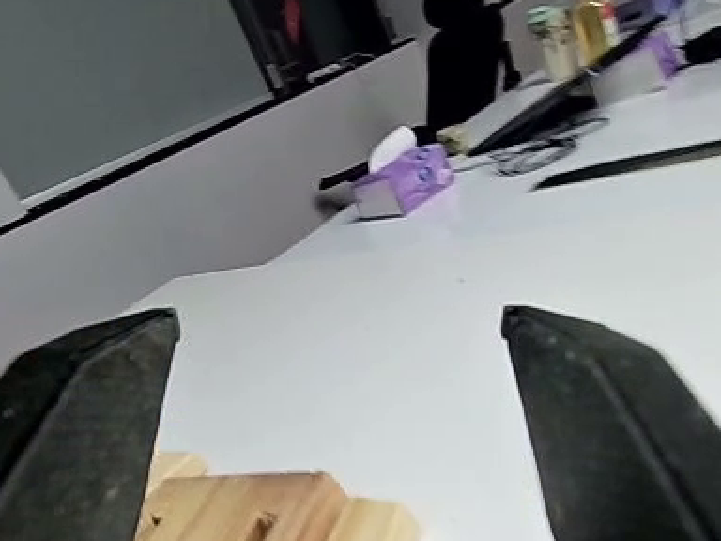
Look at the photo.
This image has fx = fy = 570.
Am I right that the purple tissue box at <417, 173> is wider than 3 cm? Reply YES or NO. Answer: YES.
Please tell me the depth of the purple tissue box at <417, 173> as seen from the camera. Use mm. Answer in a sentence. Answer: The distance from the camera to the purple tissue box at <417, 173> is 772 mm.
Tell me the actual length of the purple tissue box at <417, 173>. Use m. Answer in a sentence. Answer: Taking its longest dimension, the purple tissue box at <417, 173> measures about 0.141 m.
